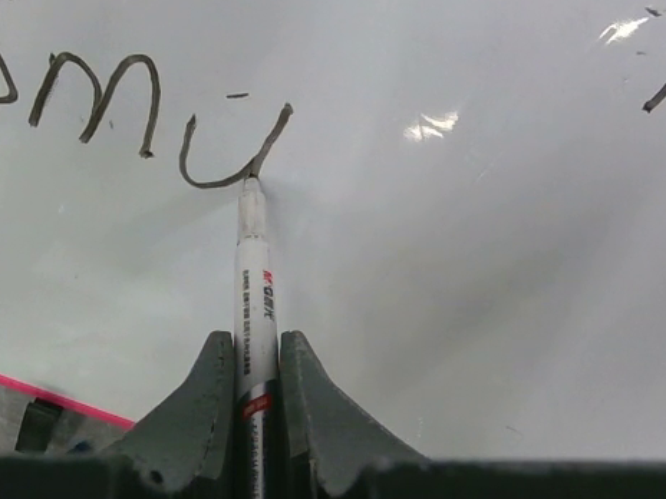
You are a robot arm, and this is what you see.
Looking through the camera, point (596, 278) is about 19.9 centimetres away.
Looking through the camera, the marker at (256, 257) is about 14.4 centimetres away.
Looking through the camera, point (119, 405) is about 26.1 centimetres away.
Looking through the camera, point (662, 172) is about 17.6 centimetres away.
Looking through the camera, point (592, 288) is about 20.2 centimetres away.
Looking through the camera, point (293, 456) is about 7.4 centimetres away.
